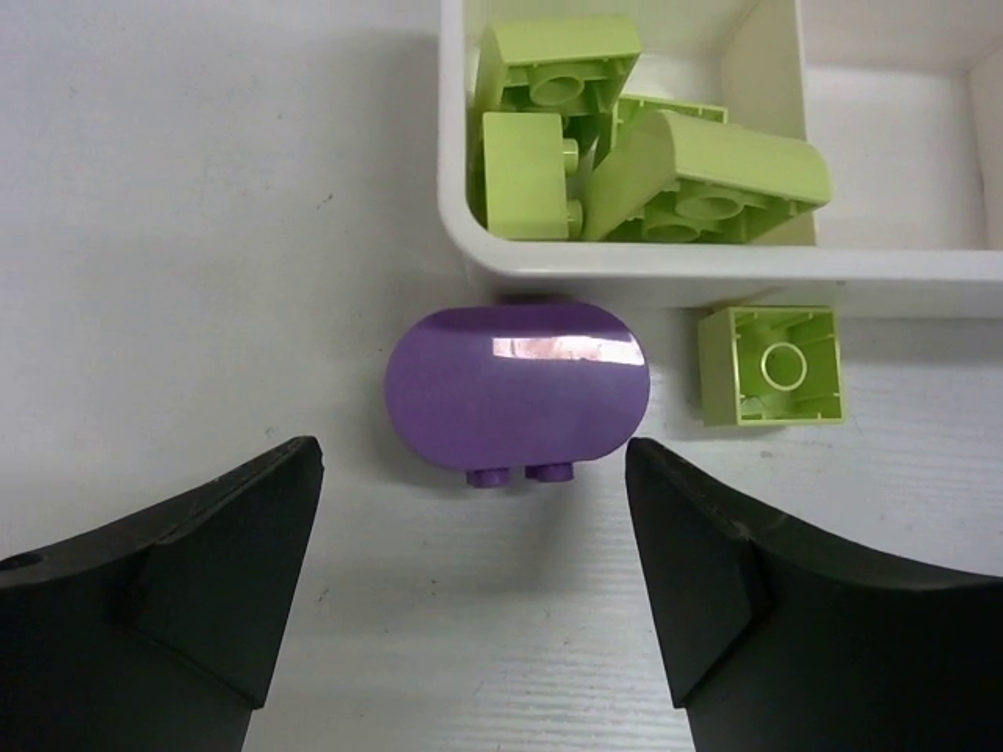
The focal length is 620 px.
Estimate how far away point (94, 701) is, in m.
0.068
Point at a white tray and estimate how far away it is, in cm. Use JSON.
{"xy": [889, 85], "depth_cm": 19.7}
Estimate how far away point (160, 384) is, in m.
0.162
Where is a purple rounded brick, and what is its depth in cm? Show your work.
Position in the image: (538, 387)
Edges: (387, 404), (649, 385)
Size in pixels = sqrt((649 - 387)^2 + (404 - 385)^2) = 263 px
True size: about 6.1 cm
Distance = focal length * true size / size in pixels = 620 * 6.1 / 263 = 14.4 cm
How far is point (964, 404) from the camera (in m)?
0.193
